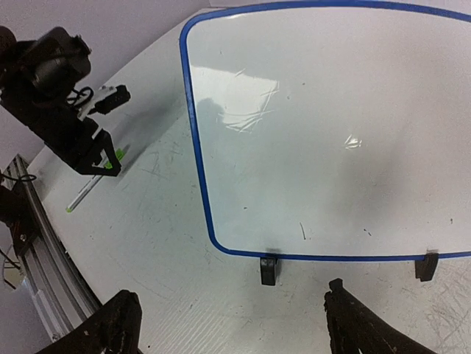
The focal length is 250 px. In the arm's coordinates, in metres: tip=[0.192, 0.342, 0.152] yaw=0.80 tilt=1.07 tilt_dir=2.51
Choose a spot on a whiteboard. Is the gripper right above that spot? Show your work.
Whiteboard: at (329, 110)
Where the gripper would land: (273, 317)
Offset right in the picture ≈ 0.065 m
Offset up in the picture ≈ 0.121 m
Picture right, in the arm's axes = (cos(yaw), sin(yaw)) = (cos(0.80), sin(0.80)) = (0.697, 0.717)
Picture up, in the arm's axes = (-sin(yaw), cos(yaw)) = (-0.717, 0.697)
Move = offset right × picture right + offset up × picture up = 0.065 × (0.697, 0.717) + 0.121 × (-0.717, 0.697) = (-0.041, 0.131) m
Goal = tip + move = (0.192, 0.342) + (-0.041, 0.131) = (0.151, 0.473) m
Length of the move = √((-0.041)² + 0.131²) = 0.137 m
Lined up (within 0.02 m)? 0.137 ≥ 0.02, so no
